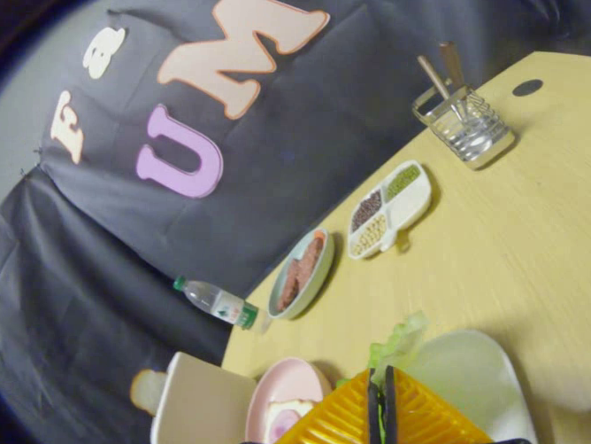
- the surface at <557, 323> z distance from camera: 4.6 in.
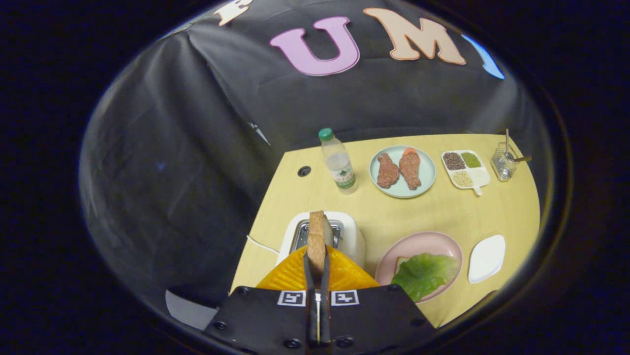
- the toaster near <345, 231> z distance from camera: 9.2 in.
